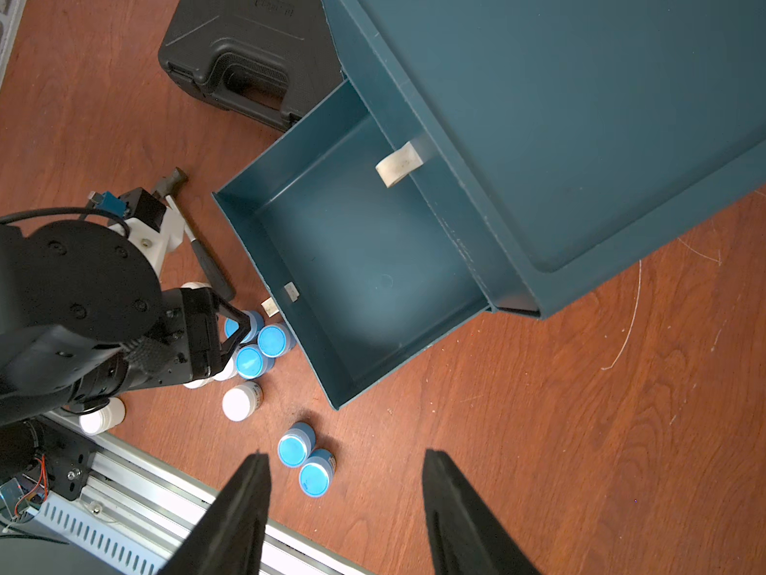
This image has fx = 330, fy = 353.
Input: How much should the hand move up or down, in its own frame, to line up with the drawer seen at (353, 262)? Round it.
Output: down by 0.04 metres
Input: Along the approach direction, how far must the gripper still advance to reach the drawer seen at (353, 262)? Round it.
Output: approximately 0.25 metres
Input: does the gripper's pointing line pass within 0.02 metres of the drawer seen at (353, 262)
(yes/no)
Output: no
